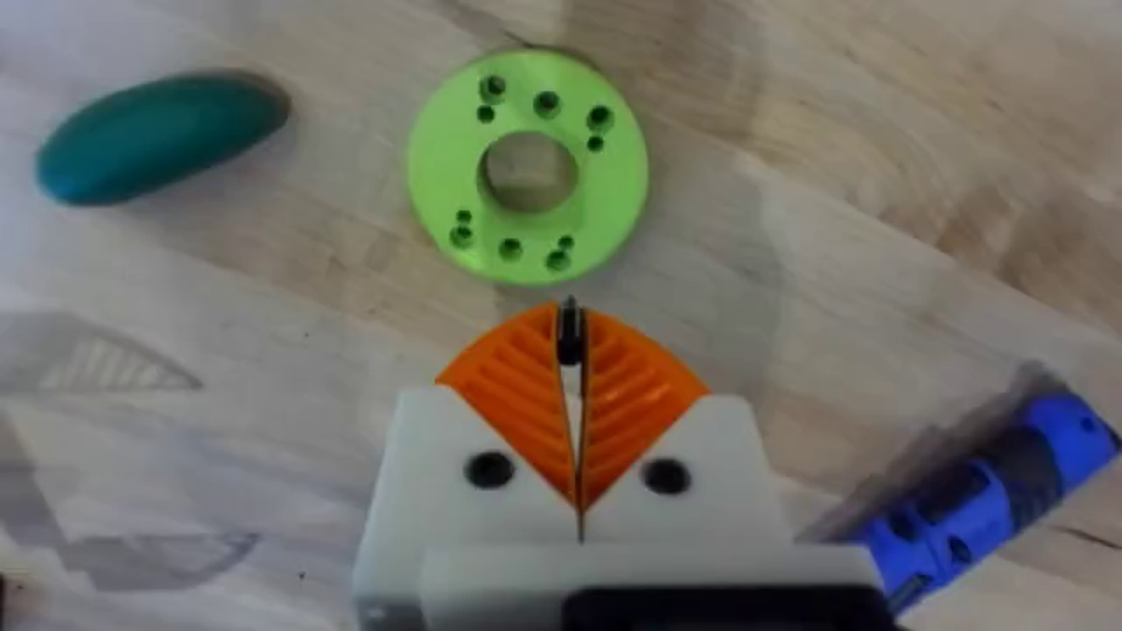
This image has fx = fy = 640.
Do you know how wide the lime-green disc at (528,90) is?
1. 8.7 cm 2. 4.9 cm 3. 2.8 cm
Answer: 1.
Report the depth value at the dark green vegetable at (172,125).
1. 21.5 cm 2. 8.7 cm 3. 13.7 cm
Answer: 1.
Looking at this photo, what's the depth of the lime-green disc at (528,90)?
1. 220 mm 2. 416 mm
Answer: 1.
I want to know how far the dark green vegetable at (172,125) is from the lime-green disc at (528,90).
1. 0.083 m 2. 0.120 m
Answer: 2.
